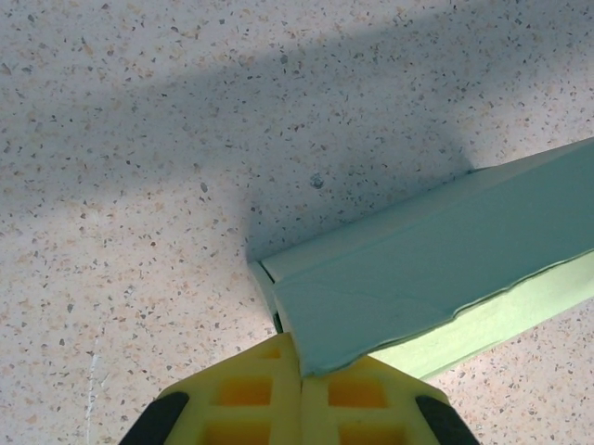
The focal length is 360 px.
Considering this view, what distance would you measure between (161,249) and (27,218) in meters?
0.07

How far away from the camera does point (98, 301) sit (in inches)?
7.58

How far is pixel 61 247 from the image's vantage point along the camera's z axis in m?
0.19

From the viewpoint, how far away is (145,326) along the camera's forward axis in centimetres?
19.7

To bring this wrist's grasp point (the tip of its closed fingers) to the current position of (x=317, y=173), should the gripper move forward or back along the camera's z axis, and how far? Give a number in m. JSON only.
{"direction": "forward", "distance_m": 0.117}

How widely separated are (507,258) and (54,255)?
0.20 meters

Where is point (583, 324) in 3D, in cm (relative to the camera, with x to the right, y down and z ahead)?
(19.6, 7.1, 24.5)

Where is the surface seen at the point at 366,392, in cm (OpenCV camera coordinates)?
(1.4, 3.4, 7.1)

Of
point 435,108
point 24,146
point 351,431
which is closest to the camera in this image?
point 351,431

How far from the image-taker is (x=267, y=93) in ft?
0.67

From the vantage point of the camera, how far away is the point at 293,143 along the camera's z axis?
8.15 inches

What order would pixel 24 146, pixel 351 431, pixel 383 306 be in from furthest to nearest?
pixel 24 146
pixel 383 306
pixel 351 431

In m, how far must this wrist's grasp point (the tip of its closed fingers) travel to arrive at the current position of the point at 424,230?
0.04

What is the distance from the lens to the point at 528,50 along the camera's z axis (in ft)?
0.75

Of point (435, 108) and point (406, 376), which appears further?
point (435, 108)

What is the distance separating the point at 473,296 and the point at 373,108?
0.525 feet

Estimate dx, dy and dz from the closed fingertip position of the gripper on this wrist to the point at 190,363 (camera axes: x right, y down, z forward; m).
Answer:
(-0.061, 0.045, 0.109)

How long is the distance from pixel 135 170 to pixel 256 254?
0.261ft

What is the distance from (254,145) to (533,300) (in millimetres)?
152

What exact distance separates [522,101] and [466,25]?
6.1 cm

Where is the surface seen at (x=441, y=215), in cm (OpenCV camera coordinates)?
(3.9, -0.2, 9.6)

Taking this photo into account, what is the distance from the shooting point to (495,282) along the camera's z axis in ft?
0.26

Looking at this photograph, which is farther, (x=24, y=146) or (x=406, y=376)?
(x=24, y=146)

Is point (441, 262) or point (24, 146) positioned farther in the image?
point (24, 146)

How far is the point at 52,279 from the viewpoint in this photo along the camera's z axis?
18.8 centimetres

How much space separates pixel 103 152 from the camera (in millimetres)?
190

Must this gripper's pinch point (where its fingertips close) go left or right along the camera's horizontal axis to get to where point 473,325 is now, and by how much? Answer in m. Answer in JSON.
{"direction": "right", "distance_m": 0.046}
